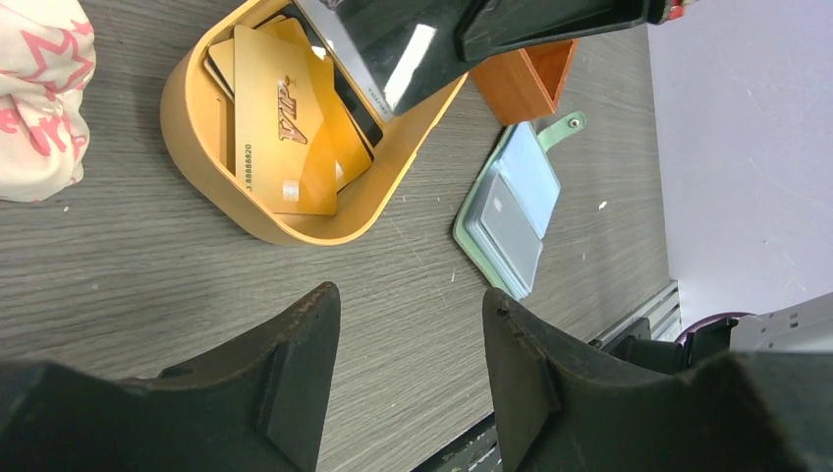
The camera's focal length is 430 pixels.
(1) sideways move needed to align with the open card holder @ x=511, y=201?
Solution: Roughly 0.080 m right for the open card holder @ x=511, y=201.
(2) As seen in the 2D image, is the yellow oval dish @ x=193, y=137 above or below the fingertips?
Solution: In the 2D image, the yellow oval dish @ x=193, y=137 is above the fingertips.
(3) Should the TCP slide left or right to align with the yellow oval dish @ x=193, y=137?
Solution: Easy: left.
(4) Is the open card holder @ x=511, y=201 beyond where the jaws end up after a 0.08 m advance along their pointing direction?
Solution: Yes
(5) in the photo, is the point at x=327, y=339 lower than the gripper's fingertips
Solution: Yes.
